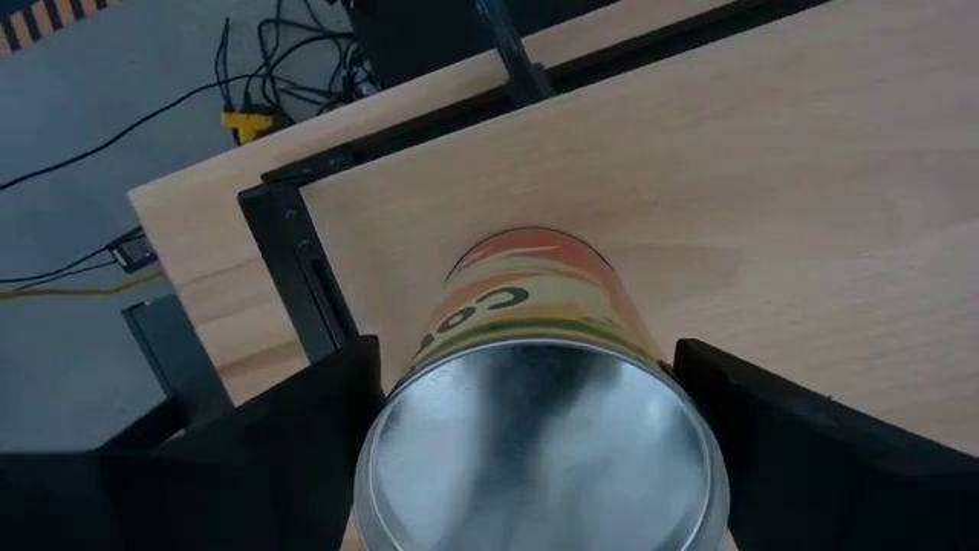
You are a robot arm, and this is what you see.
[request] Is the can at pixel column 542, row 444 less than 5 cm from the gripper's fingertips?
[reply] Yep.
